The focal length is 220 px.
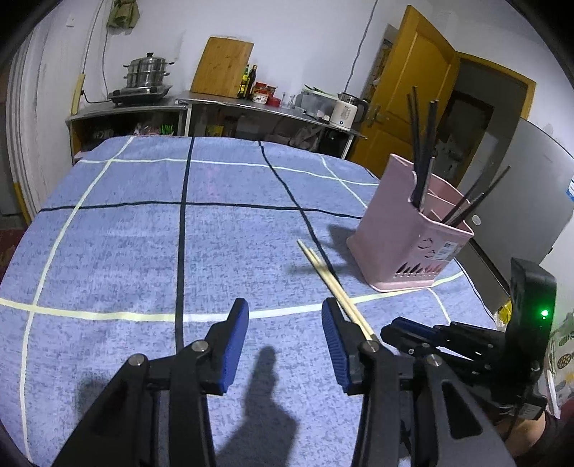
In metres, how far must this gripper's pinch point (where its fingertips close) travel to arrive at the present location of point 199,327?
0.078

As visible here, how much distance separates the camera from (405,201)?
0.661ft

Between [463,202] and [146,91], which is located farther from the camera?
[146,91]

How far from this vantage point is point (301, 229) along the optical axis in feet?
0.952

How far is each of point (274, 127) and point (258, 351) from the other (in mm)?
1591

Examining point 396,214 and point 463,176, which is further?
point 463,176

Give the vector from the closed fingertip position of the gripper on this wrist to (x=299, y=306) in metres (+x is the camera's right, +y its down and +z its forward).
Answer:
(0.015, 0.021, 0.073)

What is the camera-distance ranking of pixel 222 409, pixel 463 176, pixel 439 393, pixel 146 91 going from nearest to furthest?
pixel 439 393 → pixel 222 409 → pixel 146 91 → pixel 463 176

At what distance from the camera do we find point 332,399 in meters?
0.142

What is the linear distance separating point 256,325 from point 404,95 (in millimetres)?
1802

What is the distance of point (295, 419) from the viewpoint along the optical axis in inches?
4.90

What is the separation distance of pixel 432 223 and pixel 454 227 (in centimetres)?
6.0

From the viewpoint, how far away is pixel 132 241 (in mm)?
195

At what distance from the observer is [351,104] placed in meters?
1.106

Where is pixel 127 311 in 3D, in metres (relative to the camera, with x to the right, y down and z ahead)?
(-0.129, 0.053, 0.144)

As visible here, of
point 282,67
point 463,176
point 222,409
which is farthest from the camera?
point 463,176

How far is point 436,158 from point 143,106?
395.5 centimetres

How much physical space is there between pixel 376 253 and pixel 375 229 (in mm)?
30

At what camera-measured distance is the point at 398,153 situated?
61.39 inches

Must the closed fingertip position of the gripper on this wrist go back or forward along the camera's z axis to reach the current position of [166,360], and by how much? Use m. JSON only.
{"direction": "back", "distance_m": 0.061}

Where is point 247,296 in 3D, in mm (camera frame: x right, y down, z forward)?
(-33, 45, 195)

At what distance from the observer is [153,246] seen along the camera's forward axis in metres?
0.201

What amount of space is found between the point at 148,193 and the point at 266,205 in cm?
17.1

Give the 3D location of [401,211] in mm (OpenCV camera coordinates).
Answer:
(125, -38, 209)

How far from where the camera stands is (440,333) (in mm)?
155

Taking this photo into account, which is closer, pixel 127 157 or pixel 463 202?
pixel 463 202

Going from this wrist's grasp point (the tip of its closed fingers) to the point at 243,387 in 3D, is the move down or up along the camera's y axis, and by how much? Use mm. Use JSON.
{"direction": "down", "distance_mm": 67}
